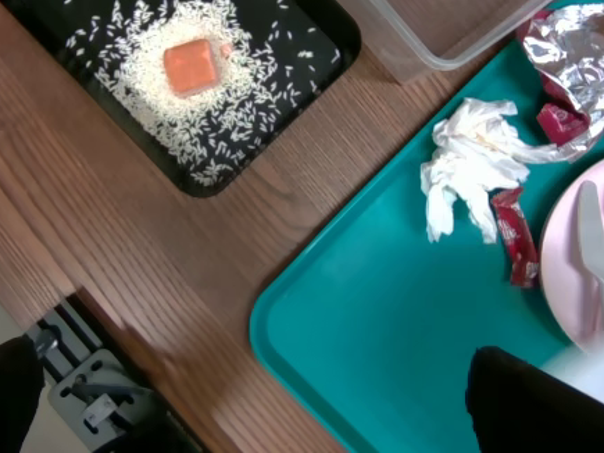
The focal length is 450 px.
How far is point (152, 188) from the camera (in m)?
0.39
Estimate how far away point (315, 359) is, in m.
0.39
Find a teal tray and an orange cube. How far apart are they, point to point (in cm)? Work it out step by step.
Teal tray: pixel (379, 311), depth ≈ 38.6 cm
Orange cube: pixel (190, 68), depth ≈ 35.9 cm
Offset across the image ≈ 25.4 cm
Depth offset = 38.6 − 35.9 = 2.7 cm
Total distance = √(offset across the image² + depth offset²) = √(25.4² + 2.7²) = 25.5 cm
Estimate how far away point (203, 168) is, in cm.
38.7
